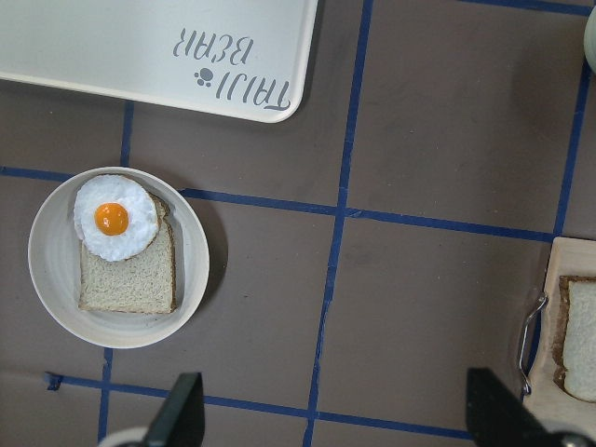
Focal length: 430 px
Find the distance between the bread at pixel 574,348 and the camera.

46.0 centimeters

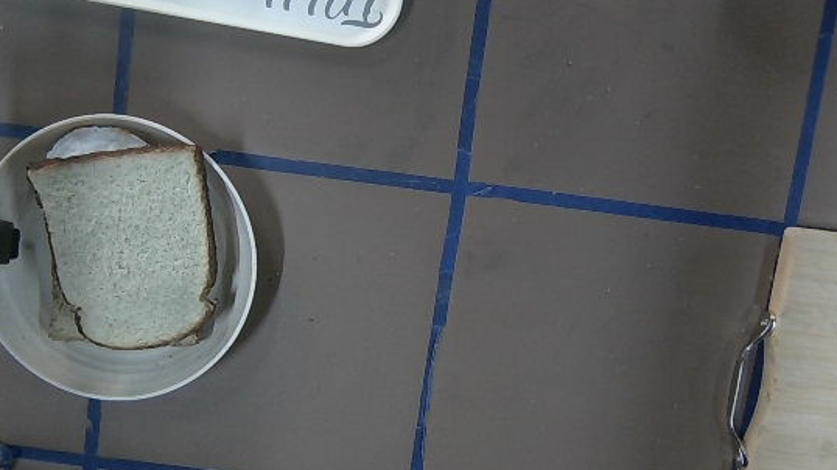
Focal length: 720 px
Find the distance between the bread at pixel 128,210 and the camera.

47.9 centimeters

